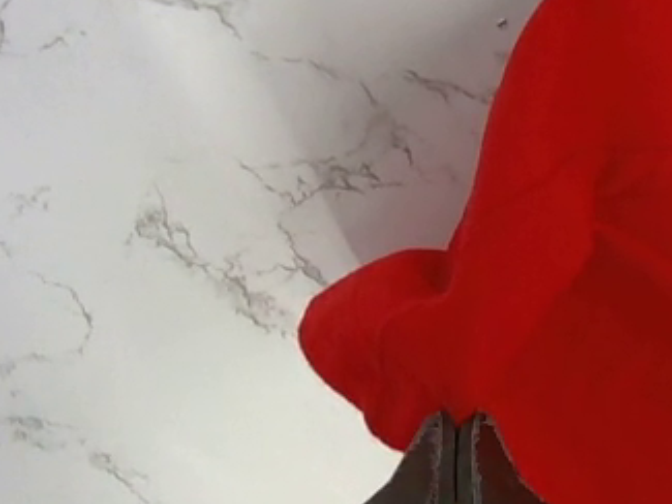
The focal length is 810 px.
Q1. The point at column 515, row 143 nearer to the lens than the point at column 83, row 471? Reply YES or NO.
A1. YES

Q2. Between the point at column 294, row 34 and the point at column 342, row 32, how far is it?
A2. roughly 0.6 inches

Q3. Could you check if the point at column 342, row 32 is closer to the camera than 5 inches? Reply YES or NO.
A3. NO

